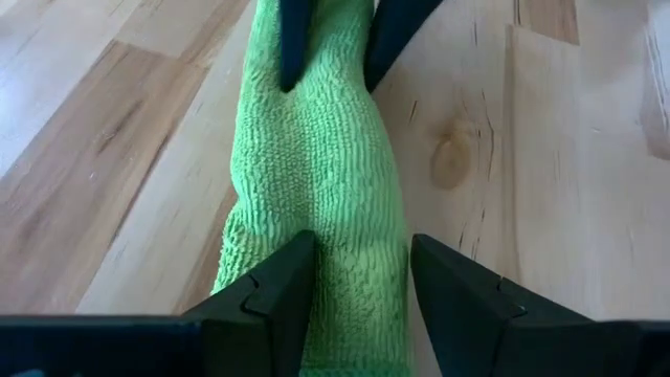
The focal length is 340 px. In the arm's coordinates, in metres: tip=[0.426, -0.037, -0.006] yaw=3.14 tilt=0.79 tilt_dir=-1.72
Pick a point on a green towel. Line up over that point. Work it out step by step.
Green towel: pixel (312, 168)
Going straight down, the gripper lands at: (369, 250)
Offset right in the image: about -0.019 m
Offset up in the image: about 0.027 m
Image right, in the arm's axes = (cos(yaw), sin(yaw)) = (cos(3.14), sin(3.14)) = (-1.000, 0.002)
Image up, in the arm's axes = (-sin(yaw), cos(yaw)) = (-0.002, -1.000)
Move = offset right * image right + offset up * image up = -0.019 * (-1.000, 0.002) + 0.027 * (-0.002, -1.000) = (0.019, -0.027) m
Goal = tip + move = (0.426, -0.037) + (0.019, -0.027) = (0.445, -0.064) m
Length of the move = sqrt(0.019^2 + (-0.027)^2) = 0.033 m
Lined up already (within 0.02 m)? 0.033 >= 0.02, so no
